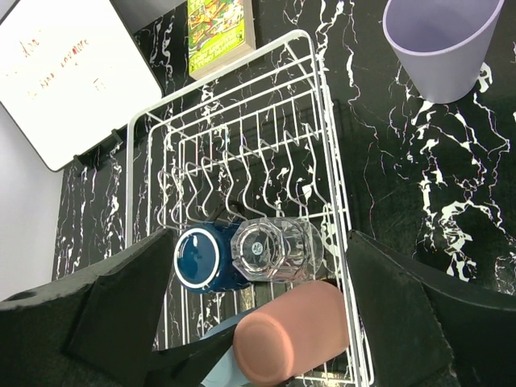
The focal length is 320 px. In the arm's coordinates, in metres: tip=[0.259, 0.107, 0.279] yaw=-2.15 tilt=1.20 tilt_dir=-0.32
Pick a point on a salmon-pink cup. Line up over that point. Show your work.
Salmon-pink cup: at (296, 332)
Going straight down, the gripper lands at: (386, 261)
Offset right in the image ~ -0.048 m
Offset up in the image ~ -0.061 m
Image right, in the arm's axes = (cos(yaw), sin(yaw)) = (cos(-2.15), sin(-2.15)) = (-0.547, -0.837)
Image up, in the arm's axes = (-sin(yaw), cos(yaw)) = (0.837, -0.547)
Move = offset right * image right + offset up * image up = -0.048 * (-0.547, -0.837) + (-0.061) * (0.837, -0.547) = (-0.025, 0.074) m
Target = tip + move = (0.259, 0.107) + (-0.025, 0.074) = (0.234, 0.181) m
Length of the move = sqrt((-0.025)**2 + 0.074**2) = 0.078 m
Lined up before moving (within 0.02 m)? 0.078 >= 0.02, so no
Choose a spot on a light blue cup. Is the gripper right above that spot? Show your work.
Light blue cup: at (226, 374)
Going straight down, the gripper lands at: (386, 261)
Offset right in the image ~ -0.132 m
Offset up in the image ~ -0.108 m
Image right, in the arm's axes = (cos(yaw), sin(yaw)) = (cos(-2.15), sin(-2.15)) = (-0.547, -0.837)
Image up, in the arm's axes = (-sin(yaw), cos(yaw)) = (0.837, -0.547)
Move = offset right * image right + offset up * image up = -0.132 * (-0.547, -0.837) + (-0.108) * (0.837, -0.547) = (-0.018, 0.170) m
Target = tip + move = (0.259, 0.107) + (-0.018, 0.170) = (0.241, 0.277) m
Length of the move = sqrt((-0.018)**2 + 0.170**2) = 0.171 m
Lined up (within 0.02 m)? 0.171 >= 0.02, so no
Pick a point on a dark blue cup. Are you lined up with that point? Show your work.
Dark blue cup: at (205, 269)
Going straight down, the gripper lands at: (386, 261)
Offset right in the image ~ -0.177 m
Offset up in the image ~ -0.007 m
Image right, in the arm's axes = (cos(yaw), sin(yaw)) = (cos(-2.15), sin(-2.15)) = (-0.547, -0.837)
Image up, in the arm's axes = (-sin(yaw), cos(yaw)) = (0.837, -0.547)
Move = offset right * image right + offset up * image up = -0.177 * (-0.547, -0.837) + (-0.007) * (0.837, -0.547) = (0.091, 0.152) m
Target = tip + move = (0.259, 0.107) + (0.091, 0.152) = (0.350, 0.259) m
Length of the move = sqrt(0.091**2 + 0.152**2) = 0.177 m
Lined up (within 0.02 m)? 0.177 >= 0.02, so no
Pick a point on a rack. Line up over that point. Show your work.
Rack: at (255, 143)
Going straight down, the gripper lands at: (386, 261)
Offset right in the image ~ -0.174 m
Offset up in the image ~ 0.187 m
Image right, in the arm's axes = (cos(yaw), sin(yaw)) = (cos(-2.15), sin(-2.15)) = (-0.547, -0.837)
Image up, in the arm's axes = (-sin(yaw), cos(yaw)) = (0.837, -0.547)
Move = offset right * image right + offset up * image up = -0.174 * (-0.547, -0.837) + 0.187 * (0.837, -0.547) = (0.252, 0.043) m
Target = tip + move = (0.259, 0.107) + (0.252, 0.043) = (0.511, 0.150) m
Length of the move = sqrt(0.252**2 + 0.043**2) = 0.256 m
Lined up before moving (within 0.02 m)? 0.256 >= 0.02, so no
